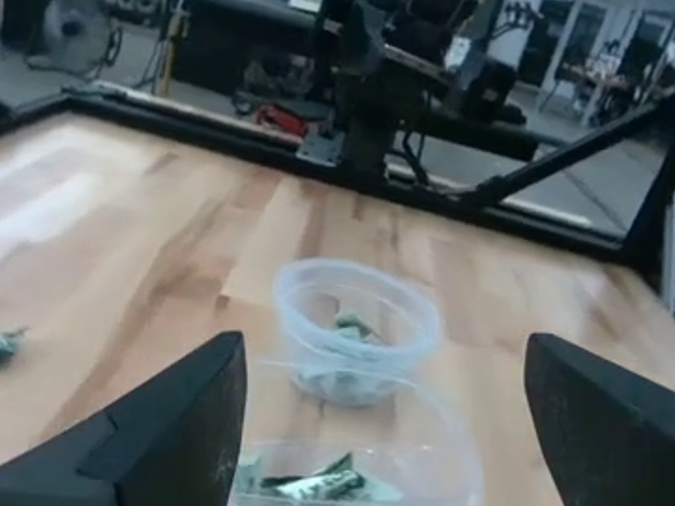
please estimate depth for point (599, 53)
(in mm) 3581 mm
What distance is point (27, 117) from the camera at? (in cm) 61 cm
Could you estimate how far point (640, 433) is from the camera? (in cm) 7 cm
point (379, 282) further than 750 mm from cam no
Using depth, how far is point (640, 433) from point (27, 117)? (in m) 0.66 m
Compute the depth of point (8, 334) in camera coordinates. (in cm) 33 cm
